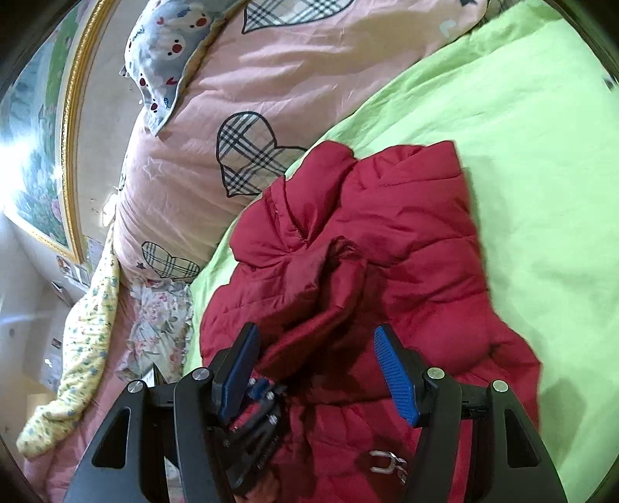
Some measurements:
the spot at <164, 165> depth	38.5 cm.
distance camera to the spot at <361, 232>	18.4 cm.
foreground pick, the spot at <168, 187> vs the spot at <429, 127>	The spot at <429, 127>.
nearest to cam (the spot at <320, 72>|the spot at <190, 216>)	The spot at <320, 72>.
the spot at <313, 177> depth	29.6 cm.
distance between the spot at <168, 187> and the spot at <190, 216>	9.2 cm.
